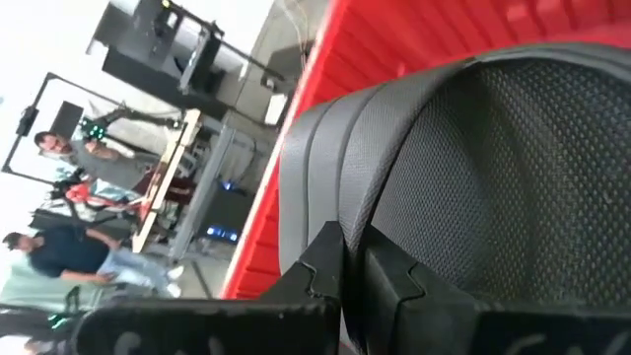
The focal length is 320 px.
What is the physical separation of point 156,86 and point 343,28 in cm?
330.6

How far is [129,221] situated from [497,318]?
12.151 feet

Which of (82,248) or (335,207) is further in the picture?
(82,248)

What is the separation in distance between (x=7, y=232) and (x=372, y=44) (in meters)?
3.891

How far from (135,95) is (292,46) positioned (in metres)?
1.875

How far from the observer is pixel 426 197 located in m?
0.129

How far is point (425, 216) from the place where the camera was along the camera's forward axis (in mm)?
129

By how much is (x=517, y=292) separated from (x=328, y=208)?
71 millimetres

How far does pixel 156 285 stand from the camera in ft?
12.656

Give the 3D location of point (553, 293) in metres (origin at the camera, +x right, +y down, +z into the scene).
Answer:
(0.074, 0.035, 0.100)

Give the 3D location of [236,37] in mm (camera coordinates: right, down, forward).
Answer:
(-1177, -2043, 4541)

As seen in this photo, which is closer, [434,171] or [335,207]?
[335,207]

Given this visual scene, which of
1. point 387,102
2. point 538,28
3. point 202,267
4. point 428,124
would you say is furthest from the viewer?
point 202,267

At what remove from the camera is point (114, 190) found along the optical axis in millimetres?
3126

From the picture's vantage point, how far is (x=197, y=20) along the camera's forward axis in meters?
2.795

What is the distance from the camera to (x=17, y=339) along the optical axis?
9.447ft

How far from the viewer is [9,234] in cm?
291.0

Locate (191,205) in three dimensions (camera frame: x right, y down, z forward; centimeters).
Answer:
(-118.7, 23.2, 298.4)

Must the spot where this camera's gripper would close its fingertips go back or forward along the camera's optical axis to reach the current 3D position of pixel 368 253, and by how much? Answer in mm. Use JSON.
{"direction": "back", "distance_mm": 30}

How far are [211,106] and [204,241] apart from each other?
55.96 inches

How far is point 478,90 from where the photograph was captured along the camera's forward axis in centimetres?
10.3

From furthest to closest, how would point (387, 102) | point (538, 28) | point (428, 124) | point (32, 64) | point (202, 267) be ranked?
point (202, 267) > point (32, 64) > point (538, 28) > point (428, 124) > point (387, 102)

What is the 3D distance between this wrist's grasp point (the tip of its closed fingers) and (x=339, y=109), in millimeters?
45

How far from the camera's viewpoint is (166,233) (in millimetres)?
3187

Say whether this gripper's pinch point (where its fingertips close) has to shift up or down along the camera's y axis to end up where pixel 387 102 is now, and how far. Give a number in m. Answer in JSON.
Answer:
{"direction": "up", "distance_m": 0.043}

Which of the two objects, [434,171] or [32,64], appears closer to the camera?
[434,171]

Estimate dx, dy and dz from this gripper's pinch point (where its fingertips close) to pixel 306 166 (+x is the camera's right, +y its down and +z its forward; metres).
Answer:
(-0.015, -0.025, 0.012)
